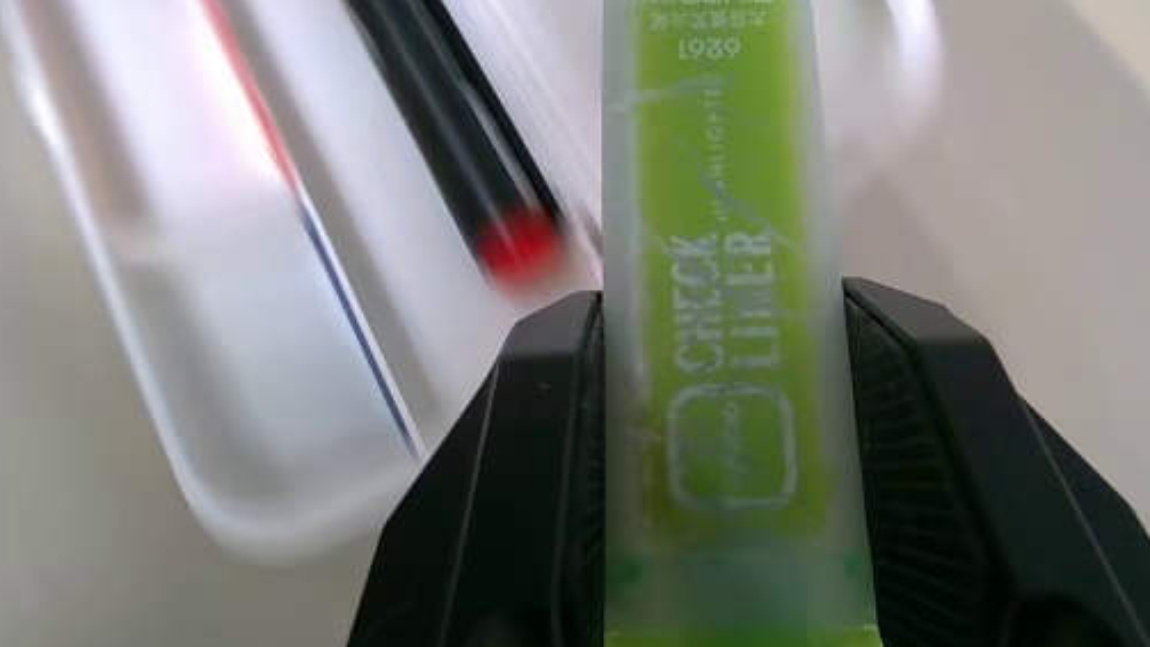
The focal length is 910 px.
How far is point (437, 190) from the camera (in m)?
0.202
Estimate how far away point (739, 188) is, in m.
0.092
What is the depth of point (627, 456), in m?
0.080
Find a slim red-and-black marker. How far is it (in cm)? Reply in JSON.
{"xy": [506, 225], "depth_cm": 18.7}
